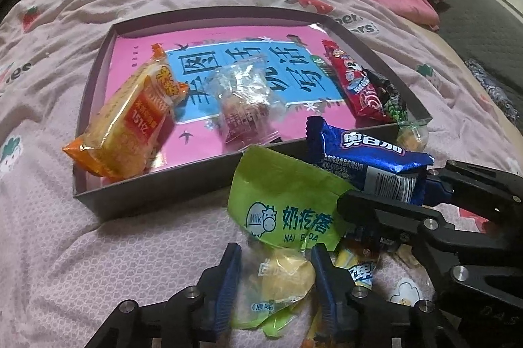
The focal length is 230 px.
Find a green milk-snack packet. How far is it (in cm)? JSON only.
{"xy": [282, 199], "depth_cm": 9.6}
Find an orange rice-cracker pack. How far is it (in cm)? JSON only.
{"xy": [115, 145], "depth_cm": 9.1}
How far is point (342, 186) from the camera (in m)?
0.106
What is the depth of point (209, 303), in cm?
7.3
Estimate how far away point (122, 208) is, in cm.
10.2
